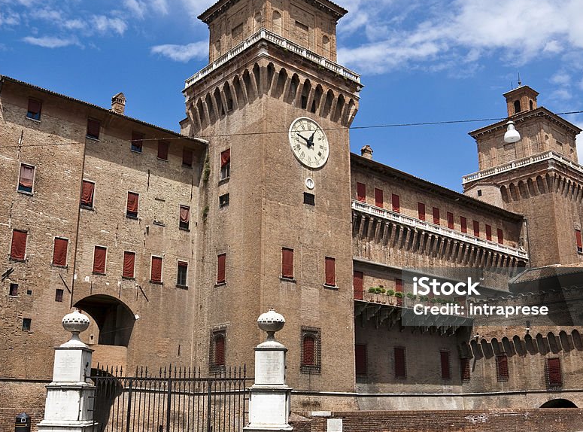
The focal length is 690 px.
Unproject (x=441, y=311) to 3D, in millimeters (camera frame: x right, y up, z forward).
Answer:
(10054, -6357, 45627)

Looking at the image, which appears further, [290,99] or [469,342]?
[469,342]

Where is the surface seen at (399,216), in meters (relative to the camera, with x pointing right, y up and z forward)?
(7.05, -0.02, 44.43)

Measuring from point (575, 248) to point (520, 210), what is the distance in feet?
17.6

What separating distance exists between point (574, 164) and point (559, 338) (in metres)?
17.0

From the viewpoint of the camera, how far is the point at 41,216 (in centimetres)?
3286

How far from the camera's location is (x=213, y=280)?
3741cm

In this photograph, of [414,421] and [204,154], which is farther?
[204,154]

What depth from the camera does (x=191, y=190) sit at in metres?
39.9

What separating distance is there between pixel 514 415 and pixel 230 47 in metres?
26.0

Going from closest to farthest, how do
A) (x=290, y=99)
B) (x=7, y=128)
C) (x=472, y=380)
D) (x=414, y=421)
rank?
1. (x=414, y=421)
2. (x=7, y=128)
3. (x=290, y=99)
4. (x=472, y=380)

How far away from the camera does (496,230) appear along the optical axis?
54208 millimetres

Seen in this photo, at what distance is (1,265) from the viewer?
1229 inches

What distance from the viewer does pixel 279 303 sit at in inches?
1365

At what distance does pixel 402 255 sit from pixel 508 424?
17.1m

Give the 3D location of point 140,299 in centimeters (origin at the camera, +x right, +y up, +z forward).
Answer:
(-768, -422, 3553)

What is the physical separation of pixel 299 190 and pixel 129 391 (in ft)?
56.8

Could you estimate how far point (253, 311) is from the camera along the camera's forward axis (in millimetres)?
34056

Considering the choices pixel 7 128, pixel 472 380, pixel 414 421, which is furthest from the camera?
pixel 472 380

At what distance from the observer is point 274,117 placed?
37.4 metres

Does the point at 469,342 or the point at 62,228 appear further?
the point at 469,342

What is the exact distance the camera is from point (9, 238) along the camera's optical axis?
31701 mm

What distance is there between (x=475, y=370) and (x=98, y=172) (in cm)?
2972
